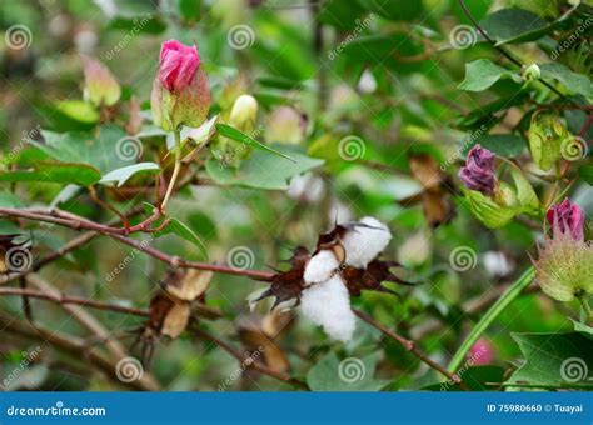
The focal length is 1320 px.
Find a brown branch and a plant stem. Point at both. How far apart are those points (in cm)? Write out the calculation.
Brown branch: at (253, 364), depth: about 95.0 cm
Plant stem: at (491, 318), depth: about 82.3 cm
Difference across the image: about 15.8 cm
Depth difference = 95.0 - 82.3 = 12.7 cm
Total distance = sqrt(difference across the image^2 + depth difference^2) = sqrt(15.8^2 + 12.7^2) = 20.3 cm
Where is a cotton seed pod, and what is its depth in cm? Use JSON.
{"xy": [547, 139], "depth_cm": 79.0}
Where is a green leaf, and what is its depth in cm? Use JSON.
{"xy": [263, 170], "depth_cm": 88.0}
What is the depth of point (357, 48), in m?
0.973
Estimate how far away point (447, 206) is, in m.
1.043
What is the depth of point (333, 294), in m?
0.835
